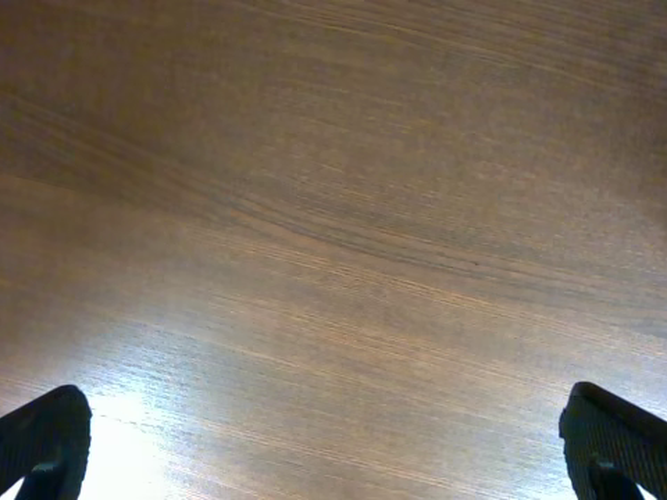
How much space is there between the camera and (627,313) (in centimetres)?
34.3

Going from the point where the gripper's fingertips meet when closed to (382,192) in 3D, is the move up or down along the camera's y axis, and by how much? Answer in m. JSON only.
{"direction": "up", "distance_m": 0.079}

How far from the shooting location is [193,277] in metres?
0.38

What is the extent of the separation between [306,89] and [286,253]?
13.1 cm

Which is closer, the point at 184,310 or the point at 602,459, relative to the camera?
the point at 602,459

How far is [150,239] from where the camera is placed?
0.39 m

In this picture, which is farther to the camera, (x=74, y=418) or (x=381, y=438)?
(x=381, y=438)

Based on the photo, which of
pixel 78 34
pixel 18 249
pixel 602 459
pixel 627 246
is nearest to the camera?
pixel 602 459

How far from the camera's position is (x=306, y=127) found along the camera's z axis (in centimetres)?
35.7

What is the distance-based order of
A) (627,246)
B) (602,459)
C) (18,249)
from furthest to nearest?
(18,249) > (627,246) > (602,459)

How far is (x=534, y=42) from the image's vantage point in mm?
329

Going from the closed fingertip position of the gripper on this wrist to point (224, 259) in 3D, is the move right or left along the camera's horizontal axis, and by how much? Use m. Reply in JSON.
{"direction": "left", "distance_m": 0.092}

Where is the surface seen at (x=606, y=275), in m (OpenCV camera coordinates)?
(0.211, 0.020, 0.341)

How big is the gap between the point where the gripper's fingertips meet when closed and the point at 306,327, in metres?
0.28

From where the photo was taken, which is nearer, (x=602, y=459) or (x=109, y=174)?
(x=602, y=459)

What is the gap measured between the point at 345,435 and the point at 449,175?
0.764 feet

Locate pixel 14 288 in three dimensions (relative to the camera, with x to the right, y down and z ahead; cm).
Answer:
(-28.6, 3.4, 40.7)

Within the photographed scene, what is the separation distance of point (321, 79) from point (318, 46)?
25mm

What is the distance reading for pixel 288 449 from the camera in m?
0.39

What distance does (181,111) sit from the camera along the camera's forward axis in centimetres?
36.9

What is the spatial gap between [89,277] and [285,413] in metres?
0.21

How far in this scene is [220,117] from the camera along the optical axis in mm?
365

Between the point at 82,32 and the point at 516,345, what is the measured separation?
0.43m

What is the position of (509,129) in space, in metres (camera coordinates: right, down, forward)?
(0.133, -0.091, 0.338)

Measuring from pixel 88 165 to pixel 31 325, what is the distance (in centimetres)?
15.6

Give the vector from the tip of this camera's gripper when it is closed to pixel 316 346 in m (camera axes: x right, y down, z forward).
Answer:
(-0.016, 0.047, 0.283)

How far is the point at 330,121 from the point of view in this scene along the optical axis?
1.164 feet
